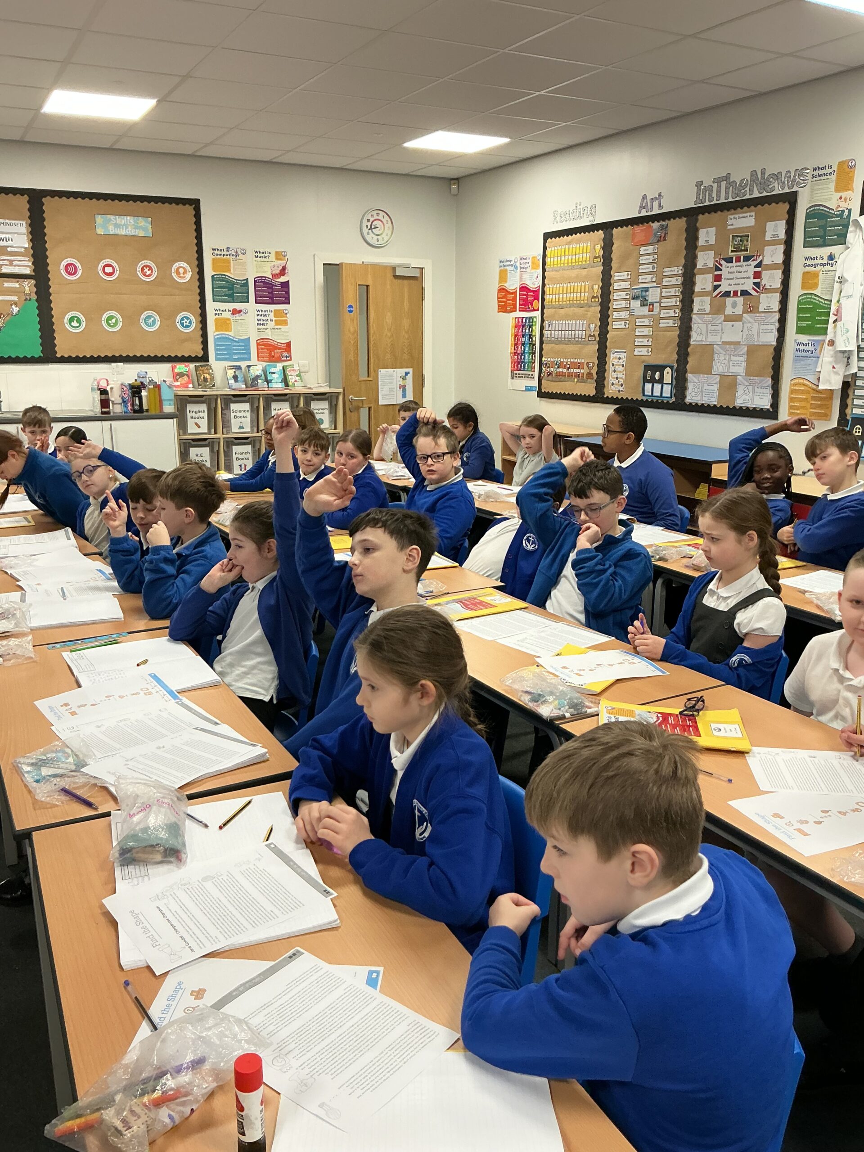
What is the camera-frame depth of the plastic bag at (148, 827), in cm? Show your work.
Edge pixels: (147, 779), (147, 863)
Actual span across the view ≈ 14.2 cm
Span in pixels = 863 - 779 = 84 px
Focal length ≈ 970 px
Depth = focal length × actual span / span in pixels = 970 × 14.2 / 84 = 164.0 cm
